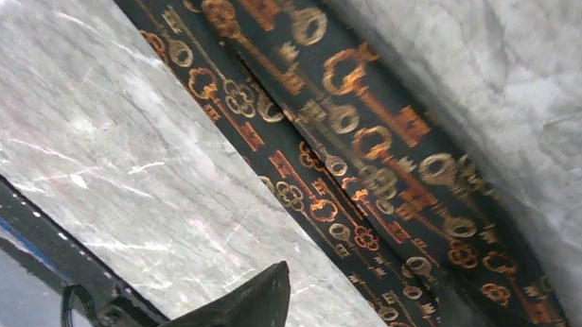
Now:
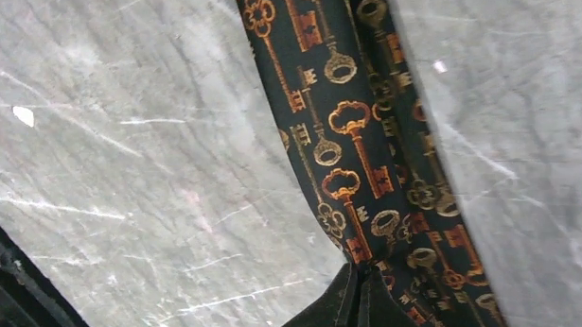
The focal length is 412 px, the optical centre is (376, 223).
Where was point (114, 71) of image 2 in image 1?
[105, 132]
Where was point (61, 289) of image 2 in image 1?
[160, 308]
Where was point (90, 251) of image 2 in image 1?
[161, 278]
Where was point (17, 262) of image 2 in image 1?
[127, 290]
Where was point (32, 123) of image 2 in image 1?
[85, 185]
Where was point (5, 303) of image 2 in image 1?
[131, 322]
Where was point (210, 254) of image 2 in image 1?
[233, 271]
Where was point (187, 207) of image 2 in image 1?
[200, 234]
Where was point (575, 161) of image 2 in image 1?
[510, 121]
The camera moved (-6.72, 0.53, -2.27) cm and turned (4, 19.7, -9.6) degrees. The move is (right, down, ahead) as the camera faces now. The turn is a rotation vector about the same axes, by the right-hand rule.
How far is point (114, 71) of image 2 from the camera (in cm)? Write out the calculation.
Same point in image 1: (105, 132)
Lens distortion: small
Corrected for the turn = (105, 132) rotated by (-4, -19.7, 9.6) degrees = (-132, 61)
Disparity in x = -132 − 114 = -246 px
Pixels from centre = -132 − 376 = -508 px
Depth = (focal length × move right − pixels from centre × move ahead) ÷ disparity = (412 × (-6.72) − (-508) × (-2.27)) ÷ (-246) = (-2768.64 − 1153.16) ÷ (-246) = -3921.8 ÷ (-246) = 15.9 cm
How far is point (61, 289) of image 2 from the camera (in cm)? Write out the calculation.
Same point in image 1: (160, 308)
Lens distortion: small
Corrected for the turn = (160, 308) rotated by (-4, -19.7, 9.6) degrees = (-98, 306)
Disparity in x = -98 − 61 = -159 px
Pixels from centre = -98 − 376 = -474 px
Depth = (focal length × move right − pixels from centre × move ahead) ÷ disparity = (412 × (-6.72) − (-474) × (-2.27)) ÷ (-159) = (-2768.64 − 1075.98) ÷ (-159) = -3844.62 ÷ (-159) = 24.2 cm
